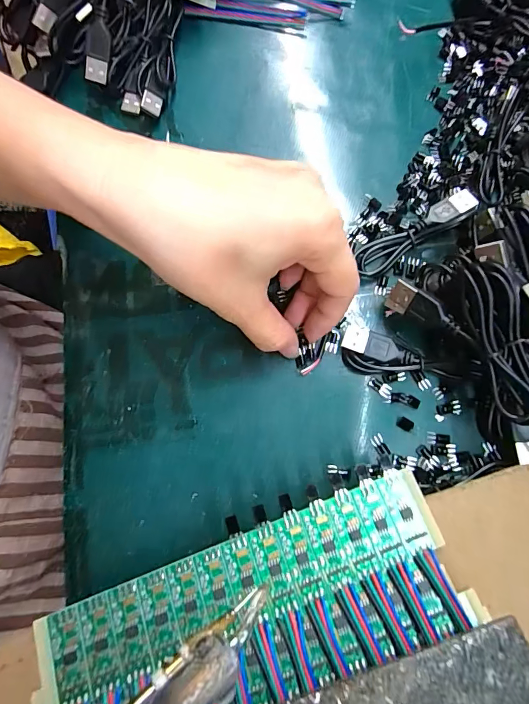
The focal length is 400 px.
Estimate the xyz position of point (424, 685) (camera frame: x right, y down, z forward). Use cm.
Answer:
(5.3, 10.9, 14.0)

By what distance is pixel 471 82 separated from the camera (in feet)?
0.843

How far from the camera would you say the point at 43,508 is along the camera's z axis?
0.891 feet

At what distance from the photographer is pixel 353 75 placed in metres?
0.261

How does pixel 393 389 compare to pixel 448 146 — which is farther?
pixel 448 146

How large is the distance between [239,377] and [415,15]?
11.54 inches

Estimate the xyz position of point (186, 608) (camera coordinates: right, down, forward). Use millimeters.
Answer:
(-32, 103, 170)

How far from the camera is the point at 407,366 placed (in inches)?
8.50

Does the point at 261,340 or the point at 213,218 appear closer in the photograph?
the point at 213,218

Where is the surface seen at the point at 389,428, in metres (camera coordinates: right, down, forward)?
(0.068, 0.041, 0.220)

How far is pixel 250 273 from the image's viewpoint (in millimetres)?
159

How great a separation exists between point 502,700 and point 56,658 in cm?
16.0

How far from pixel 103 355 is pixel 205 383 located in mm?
58

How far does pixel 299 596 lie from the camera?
0.171 meters

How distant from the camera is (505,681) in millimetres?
138

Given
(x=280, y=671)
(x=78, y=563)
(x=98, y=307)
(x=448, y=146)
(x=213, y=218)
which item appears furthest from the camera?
(x=448, y=146)

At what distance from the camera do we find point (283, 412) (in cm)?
22.2

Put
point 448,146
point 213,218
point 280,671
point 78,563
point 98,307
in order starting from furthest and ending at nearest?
point 448,146 → point 98,307 → point 78,563 → point 280,671 → point 213,218

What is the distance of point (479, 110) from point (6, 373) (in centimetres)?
36.0

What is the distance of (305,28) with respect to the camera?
266mm

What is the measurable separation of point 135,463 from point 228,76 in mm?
253

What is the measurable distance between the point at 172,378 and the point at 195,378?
0.042 ft

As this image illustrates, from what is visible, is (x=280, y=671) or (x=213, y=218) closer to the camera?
(x=213, y=218)
